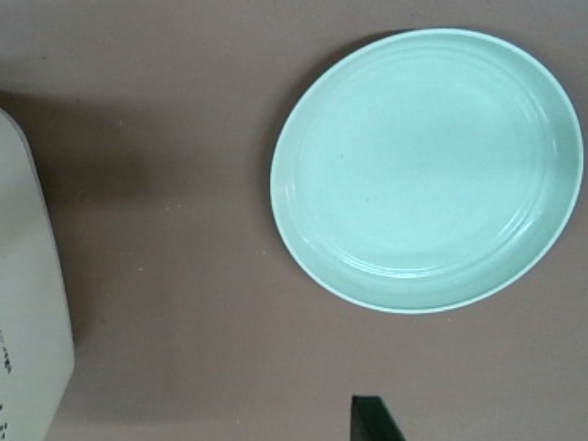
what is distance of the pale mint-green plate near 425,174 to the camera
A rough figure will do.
The depth is 41 cm.
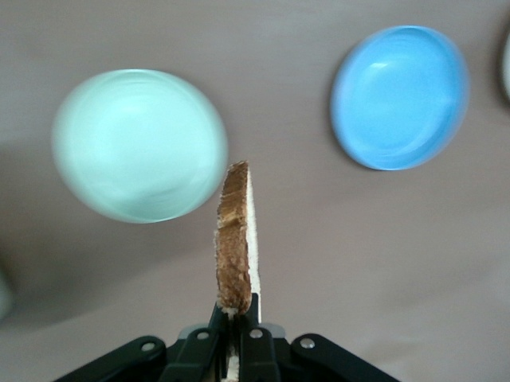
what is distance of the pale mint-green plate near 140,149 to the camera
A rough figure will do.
The depth is 42 cm.
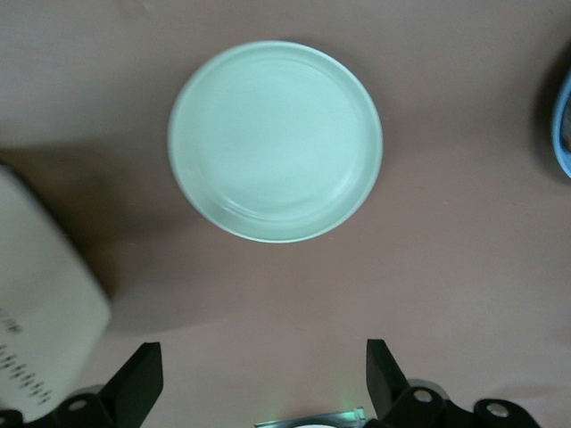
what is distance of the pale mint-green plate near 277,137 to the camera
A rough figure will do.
The depth is 34 cm.
